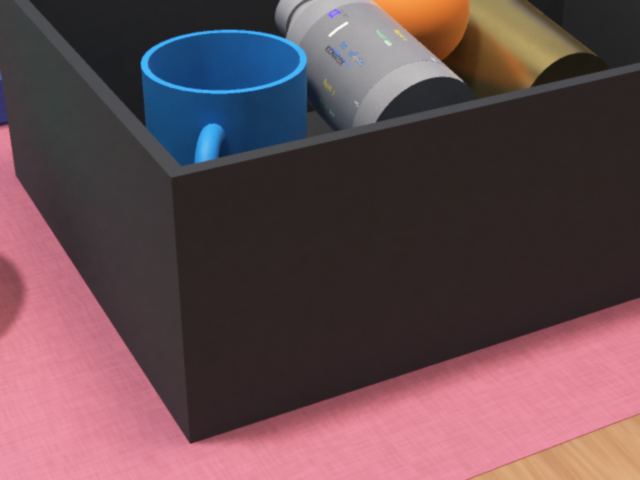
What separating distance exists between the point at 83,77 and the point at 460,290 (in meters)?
0.181

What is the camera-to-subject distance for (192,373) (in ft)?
1.518

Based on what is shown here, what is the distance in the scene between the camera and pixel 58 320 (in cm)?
55.3

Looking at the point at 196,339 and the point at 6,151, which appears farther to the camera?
the point at 6,151

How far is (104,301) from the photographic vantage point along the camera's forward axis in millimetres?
554

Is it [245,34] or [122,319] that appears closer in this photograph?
[122,319]

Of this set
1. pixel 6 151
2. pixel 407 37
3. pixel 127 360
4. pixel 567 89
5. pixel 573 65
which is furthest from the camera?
pixel 6 151

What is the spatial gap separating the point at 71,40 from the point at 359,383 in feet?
0.875

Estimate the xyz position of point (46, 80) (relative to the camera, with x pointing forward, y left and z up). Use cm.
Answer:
(55.3, 12.6, 7.3)

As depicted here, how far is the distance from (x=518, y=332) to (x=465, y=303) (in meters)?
0.039

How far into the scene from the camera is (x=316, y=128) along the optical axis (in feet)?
2.373

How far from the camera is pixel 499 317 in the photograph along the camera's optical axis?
1.739 feet

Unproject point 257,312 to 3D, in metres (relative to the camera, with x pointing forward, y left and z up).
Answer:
(0.464, 0.024, -0.028)

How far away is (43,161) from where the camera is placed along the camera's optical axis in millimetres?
601

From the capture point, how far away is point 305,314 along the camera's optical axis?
1.561ft

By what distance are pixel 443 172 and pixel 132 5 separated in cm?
25.7

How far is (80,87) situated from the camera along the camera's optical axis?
0.500 meters
